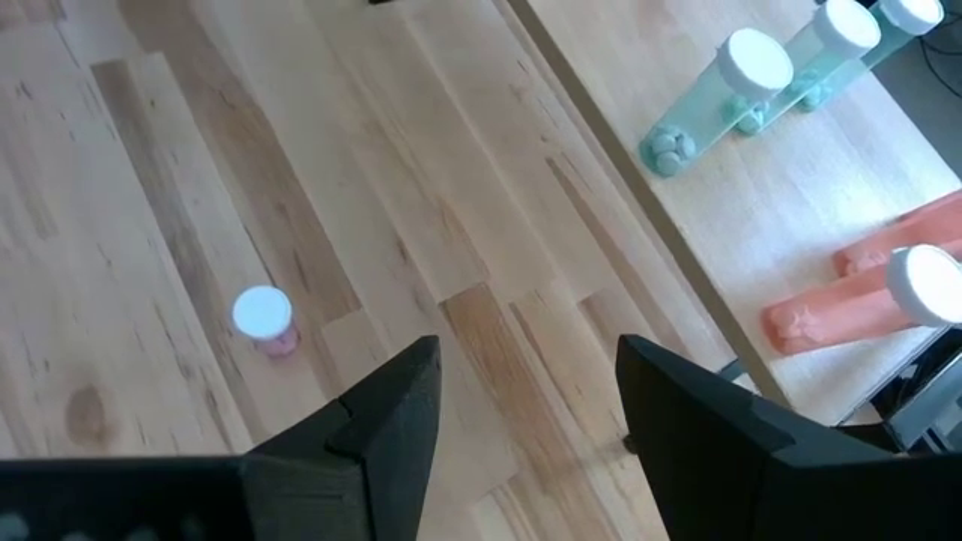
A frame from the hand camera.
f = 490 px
Q1. With the white cap @ (753, 60) held fixed, is a leftward move what the gripper needs to line up with it?
A1. no

Q2. Horizontally in the image, is the pink bottle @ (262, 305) on the left or the right of the white cap @ (753, 60)?
A2. left

Q3. Moving the white cap @ (753, 60) toward the pink bottle: up or down, as seen in the picture?
A3. down

Q4. fingertips short of the white cap @ (753, 60) after moving the gripper 0.18 m forward?
A4. no

